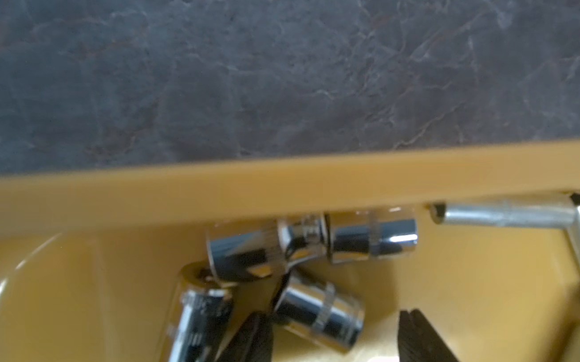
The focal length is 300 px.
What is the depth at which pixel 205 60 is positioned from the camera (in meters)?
0.096

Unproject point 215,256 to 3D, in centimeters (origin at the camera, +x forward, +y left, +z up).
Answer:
(8.2, 1.8, -1.8)

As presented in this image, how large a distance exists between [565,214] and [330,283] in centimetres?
8.1

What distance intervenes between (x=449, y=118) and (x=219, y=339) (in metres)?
0.099

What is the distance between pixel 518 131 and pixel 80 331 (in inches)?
6.14

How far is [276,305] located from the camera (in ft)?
0.303

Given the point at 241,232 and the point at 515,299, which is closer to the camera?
the point at 241,232

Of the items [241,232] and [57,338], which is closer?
[241,232]

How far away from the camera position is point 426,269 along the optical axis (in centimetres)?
10.0

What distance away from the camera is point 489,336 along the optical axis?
0.104 metres

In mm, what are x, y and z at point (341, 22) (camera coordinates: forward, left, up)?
(93, -17, 49)

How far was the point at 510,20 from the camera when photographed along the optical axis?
0.091m

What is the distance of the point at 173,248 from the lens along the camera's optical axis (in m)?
0.099

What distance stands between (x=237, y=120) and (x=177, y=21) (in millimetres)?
33

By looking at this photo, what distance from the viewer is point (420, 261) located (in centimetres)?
10.0

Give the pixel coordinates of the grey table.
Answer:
[326, 23]

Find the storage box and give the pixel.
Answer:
[326, 179]

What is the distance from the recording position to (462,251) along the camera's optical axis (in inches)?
3.91
